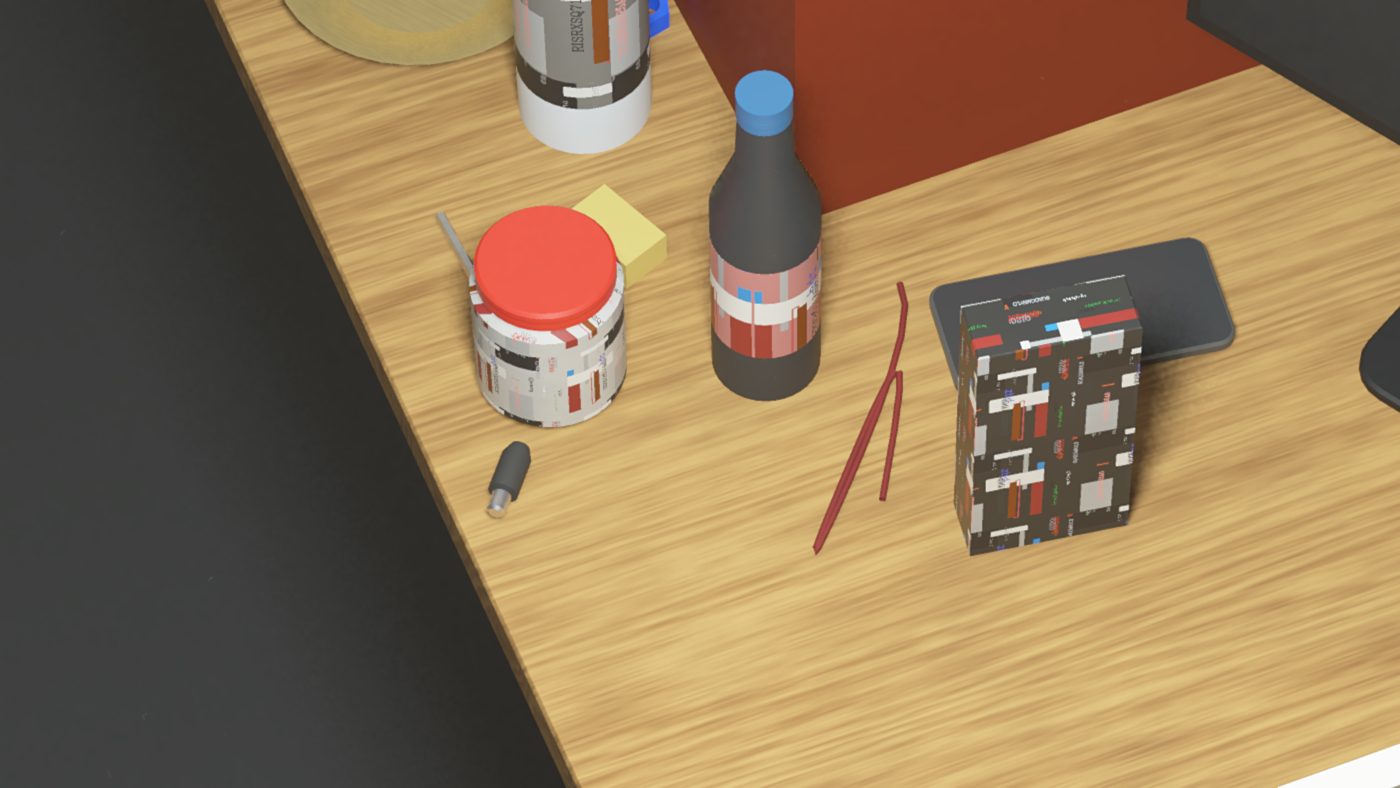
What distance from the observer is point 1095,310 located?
3029 millimetres

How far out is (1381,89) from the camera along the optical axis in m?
3.161

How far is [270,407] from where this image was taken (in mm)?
4053

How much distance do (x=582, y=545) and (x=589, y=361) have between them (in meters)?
0.099

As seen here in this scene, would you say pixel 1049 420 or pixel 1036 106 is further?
pixel 1036 106

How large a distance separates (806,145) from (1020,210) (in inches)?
5.42

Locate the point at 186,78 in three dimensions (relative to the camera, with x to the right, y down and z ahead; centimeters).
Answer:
(-36.8, -22.6, 422.5)

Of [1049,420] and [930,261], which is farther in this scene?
[930,261]

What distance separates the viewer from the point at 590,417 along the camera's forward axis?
3214mm

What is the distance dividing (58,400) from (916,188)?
3.114 ft

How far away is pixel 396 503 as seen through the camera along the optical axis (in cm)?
400.4

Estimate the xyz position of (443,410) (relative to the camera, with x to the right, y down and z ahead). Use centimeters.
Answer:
(-14.0, 0.9, 321.9)

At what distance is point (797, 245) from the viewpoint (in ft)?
10.218

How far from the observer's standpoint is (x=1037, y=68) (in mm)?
3269

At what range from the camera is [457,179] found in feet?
10.868

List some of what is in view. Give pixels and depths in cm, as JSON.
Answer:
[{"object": "jar", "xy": [548, 316], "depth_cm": 312.9}]

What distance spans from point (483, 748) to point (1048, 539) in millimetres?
814
